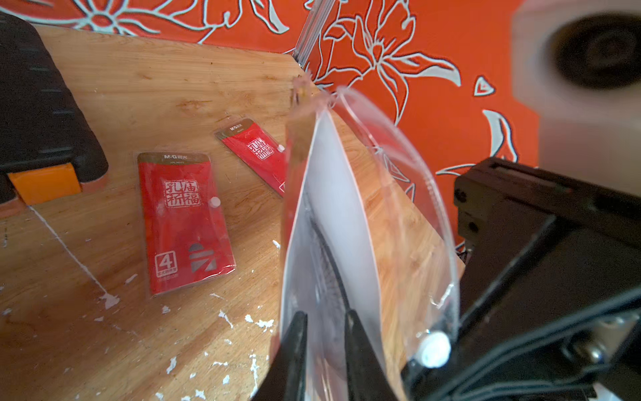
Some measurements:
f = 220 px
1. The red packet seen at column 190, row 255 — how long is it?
Roughly 16 cm at its longest.
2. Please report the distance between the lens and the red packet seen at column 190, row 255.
Close to 24 cm.
